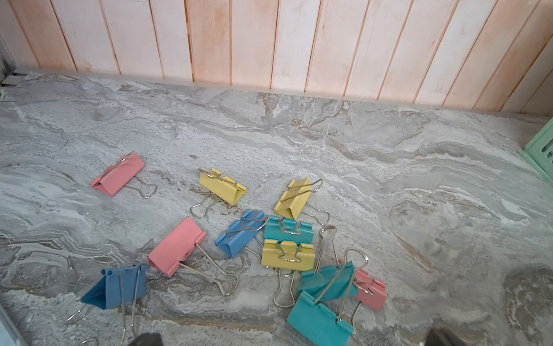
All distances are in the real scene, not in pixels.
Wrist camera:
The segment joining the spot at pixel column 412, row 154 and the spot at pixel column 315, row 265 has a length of 23.8 cm.
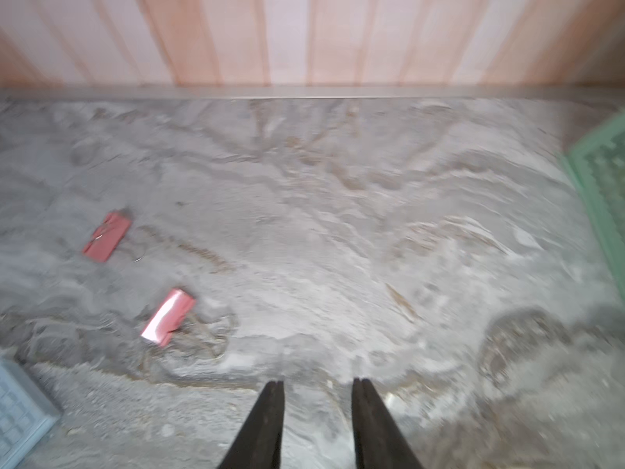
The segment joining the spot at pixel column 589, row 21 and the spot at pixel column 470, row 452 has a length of 52.5 cm.
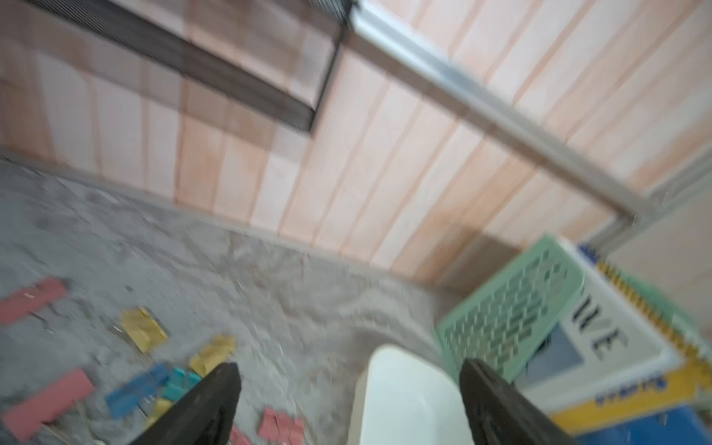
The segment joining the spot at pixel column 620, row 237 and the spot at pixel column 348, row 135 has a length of 64.2 cm.
